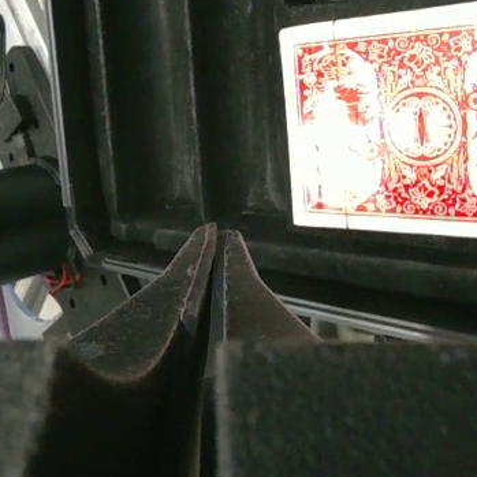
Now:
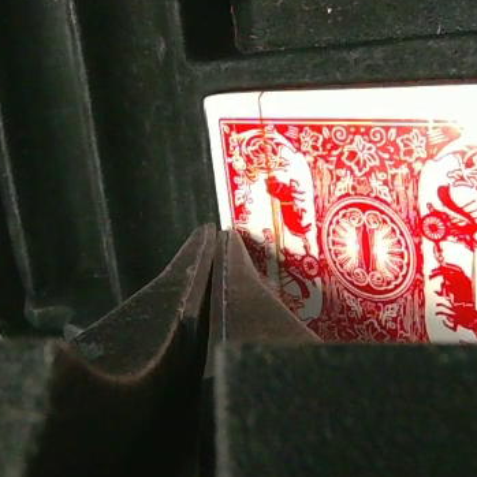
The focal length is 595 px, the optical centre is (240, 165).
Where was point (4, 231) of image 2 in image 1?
[96, 163]
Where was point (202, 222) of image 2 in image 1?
[281, 138]
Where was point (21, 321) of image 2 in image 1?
[108, 237]
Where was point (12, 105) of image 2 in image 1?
[113, 58]
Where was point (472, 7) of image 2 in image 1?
out of view
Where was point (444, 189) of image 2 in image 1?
out of view
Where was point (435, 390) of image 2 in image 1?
on the gripper
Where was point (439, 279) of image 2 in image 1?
out of view
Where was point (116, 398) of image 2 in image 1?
on the gripper
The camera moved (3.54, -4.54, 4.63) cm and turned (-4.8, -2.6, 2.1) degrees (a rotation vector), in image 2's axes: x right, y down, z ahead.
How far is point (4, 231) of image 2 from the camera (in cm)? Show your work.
In image 1: (96, 163)
Lens distortion: small
Corrected for the turn = (96, 163) rotated by (4.8, 2.6, -2.1) degrees = (123, 118)
Shift in x = 123 - 4 = 119 px
Pixels from centre = 123 - 240 = -117 px
Depth = (focal length × move right - pixels from centre × move ahead) / shift = (595 × 3.54 - (-117) × 4.63) / 119 = (2106.3 - (-541.71)) / 119 = 2648.01 / 119 = 22.3 cm
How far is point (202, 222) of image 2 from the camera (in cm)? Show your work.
In image 1: (281, 138)
Lens distortion: small
Corrected for the turn = (281, 138) rotated by (4.8, 2.6, -2.1) degrees = (307, 86)
Shift in y = 86 - 222 = -136 px
Pixels from centre = 86 - 165 = -79 px
Depth = (focal length × move down - pixels from centre × move ahead) / shift = (595 × (-4.54) - (-79) × 4.63) / (-136) = (-2701.3 - (-365.77)) / (-136) = -2335.53 / (-136) = 17.2 cm
